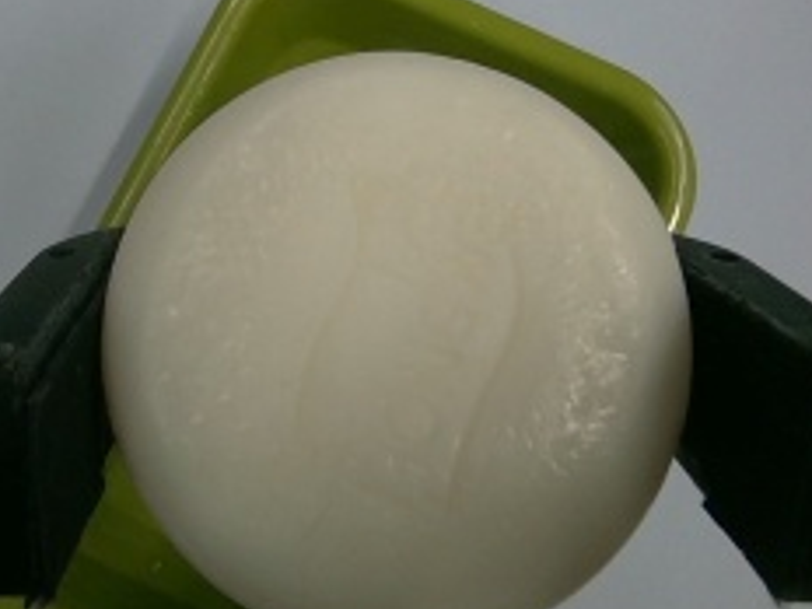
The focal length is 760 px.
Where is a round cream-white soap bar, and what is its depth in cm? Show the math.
Position in the image: (400, 327)
Edge pixels: (106, 350), (687, 350)
Size in pixels = 687 − 106 = 581 px
Actual size ≈ 5.9 cm
Depth = focal length × actual size / size in pixels = 760 × 5.9 / 581 = 7.7 cm
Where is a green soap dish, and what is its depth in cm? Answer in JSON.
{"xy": [323, 5], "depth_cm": 15.4}
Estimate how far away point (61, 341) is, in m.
0.074
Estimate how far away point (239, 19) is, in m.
0.142
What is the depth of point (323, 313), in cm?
7.4
